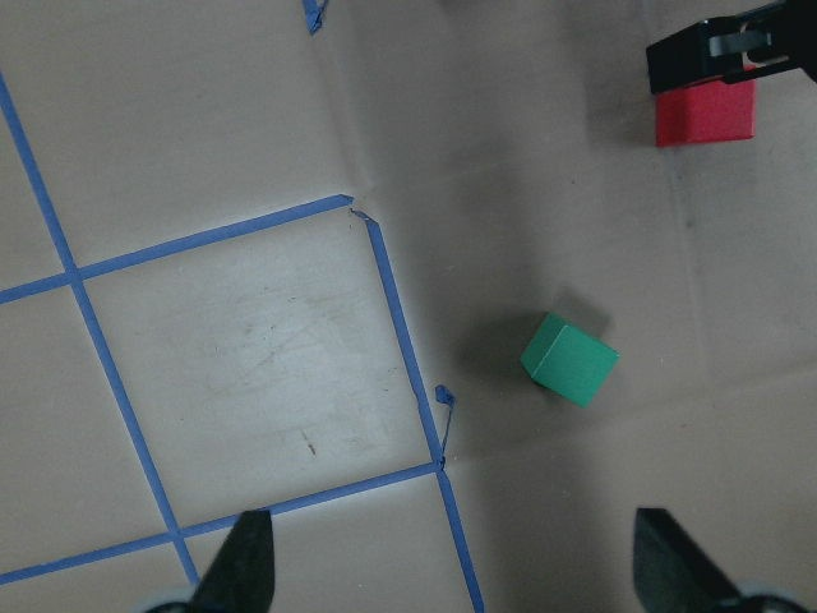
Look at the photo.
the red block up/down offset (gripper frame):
16.4 centimeters up
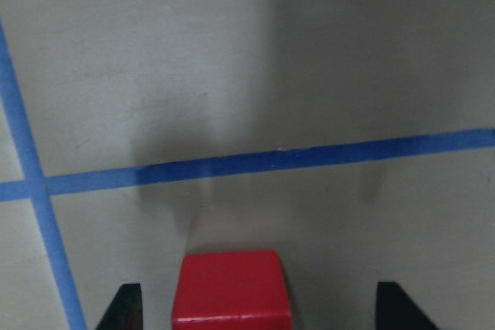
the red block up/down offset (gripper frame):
0.7 centimeters down
